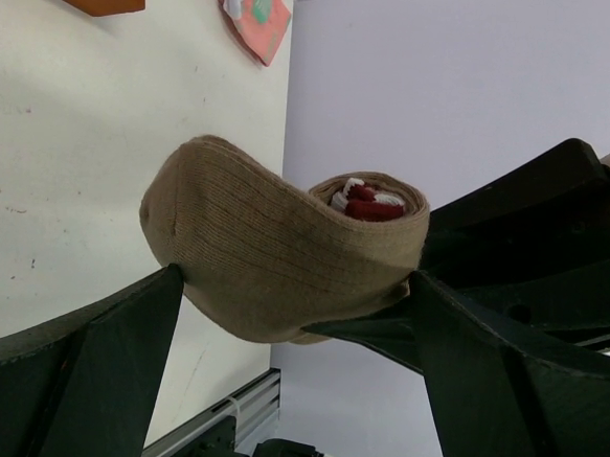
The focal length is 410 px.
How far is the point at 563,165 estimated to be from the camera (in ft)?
0.50

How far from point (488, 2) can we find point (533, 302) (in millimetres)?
719

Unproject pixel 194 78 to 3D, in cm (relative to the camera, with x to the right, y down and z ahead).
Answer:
(-12.4, -16.7, 45.6)

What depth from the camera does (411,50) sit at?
28.28 inches

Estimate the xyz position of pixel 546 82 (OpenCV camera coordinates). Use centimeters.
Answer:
(38.9, -23.6, 64.7)

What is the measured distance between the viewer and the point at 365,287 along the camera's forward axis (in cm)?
13.2

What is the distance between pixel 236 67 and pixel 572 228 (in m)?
0.49

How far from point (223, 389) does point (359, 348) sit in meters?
0.25

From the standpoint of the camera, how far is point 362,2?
0.75 m

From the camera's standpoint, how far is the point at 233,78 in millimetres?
544

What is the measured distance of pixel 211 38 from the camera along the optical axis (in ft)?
1.60

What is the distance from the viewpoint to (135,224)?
0.38 meters

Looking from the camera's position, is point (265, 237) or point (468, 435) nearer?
point (468, 435)

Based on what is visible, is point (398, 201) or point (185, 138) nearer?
point (398, 201)

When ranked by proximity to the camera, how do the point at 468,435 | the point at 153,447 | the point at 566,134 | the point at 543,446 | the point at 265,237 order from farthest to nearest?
1. the point at 566,134
2. the point at 153,447
3. the point at 265,237
4. the point at 468,435
5. the point at 543,446

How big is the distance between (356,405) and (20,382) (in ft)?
2.31

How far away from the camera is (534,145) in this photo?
2.118ft

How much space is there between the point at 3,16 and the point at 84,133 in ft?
0.29

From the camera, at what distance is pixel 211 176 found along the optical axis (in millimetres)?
122

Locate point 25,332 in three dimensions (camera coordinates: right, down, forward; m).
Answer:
(-0.061, 0.023, 0.089)

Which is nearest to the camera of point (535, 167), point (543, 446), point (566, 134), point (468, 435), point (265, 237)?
point (543, 446)

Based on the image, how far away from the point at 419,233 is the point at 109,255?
0.30 meters
